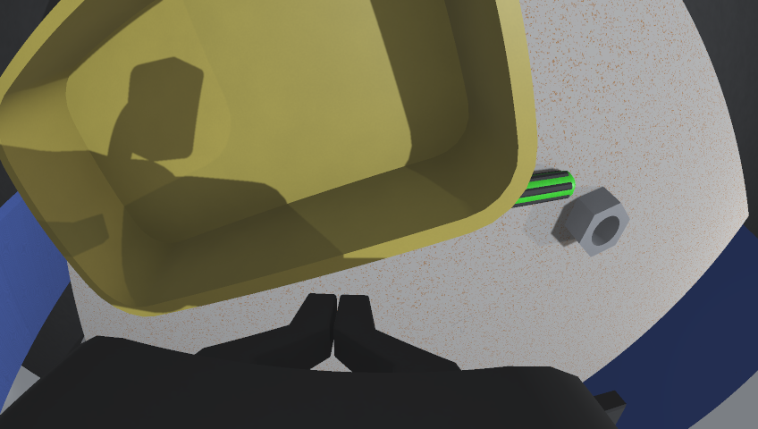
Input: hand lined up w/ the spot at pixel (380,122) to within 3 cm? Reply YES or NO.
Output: NO
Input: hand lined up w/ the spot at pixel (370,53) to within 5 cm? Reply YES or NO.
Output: NO
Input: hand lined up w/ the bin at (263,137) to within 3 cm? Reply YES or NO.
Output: NO
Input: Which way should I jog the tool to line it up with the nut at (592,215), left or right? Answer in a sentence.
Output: Relative to my fingers, the nut at (592,215) is on my right.
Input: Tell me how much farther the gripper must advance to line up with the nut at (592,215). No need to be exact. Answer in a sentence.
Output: The forward offset of the nut at (592,215) from the gripper's fingertips along the gripper's axis is 7 cm.
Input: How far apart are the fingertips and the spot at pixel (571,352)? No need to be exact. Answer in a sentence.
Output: The distance separating the spot at pixel (571,352) from the fingertips is 35 cm.
